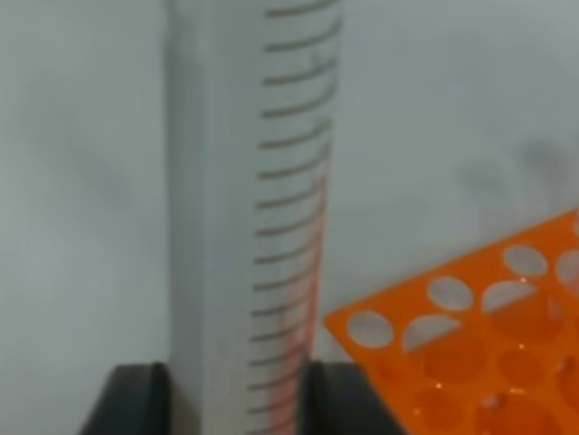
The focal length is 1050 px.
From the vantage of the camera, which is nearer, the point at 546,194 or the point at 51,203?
the point at 51,203

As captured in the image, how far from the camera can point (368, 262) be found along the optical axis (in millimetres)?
482

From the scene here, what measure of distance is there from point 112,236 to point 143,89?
0.352 ft

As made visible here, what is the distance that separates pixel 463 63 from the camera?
0.604 meters

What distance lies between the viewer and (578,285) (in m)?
0.416

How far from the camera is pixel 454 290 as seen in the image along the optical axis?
41.5 centimetres

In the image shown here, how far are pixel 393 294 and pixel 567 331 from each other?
6.2 centimetres

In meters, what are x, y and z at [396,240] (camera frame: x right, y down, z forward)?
(0.049, 0.010, 0.495)

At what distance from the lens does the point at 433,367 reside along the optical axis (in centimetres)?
37.3

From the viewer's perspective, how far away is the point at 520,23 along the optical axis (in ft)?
2.110

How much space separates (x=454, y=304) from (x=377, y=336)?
0.105 ft

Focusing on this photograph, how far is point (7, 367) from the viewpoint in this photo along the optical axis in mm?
410

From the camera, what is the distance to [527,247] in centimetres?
42.6

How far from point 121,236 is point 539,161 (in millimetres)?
223

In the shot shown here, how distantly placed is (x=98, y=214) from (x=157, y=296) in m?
0.055

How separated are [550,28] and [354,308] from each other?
0.321 m

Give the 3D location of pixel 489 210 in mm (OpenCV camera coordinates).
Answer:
(96, -4, 519)

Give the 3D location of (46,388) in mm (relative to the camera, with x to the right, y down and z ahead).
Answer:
(-95, 67, 407)

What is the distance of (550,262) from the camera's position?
1.362 feet

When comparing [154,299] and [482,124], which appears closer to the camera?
[154,299]
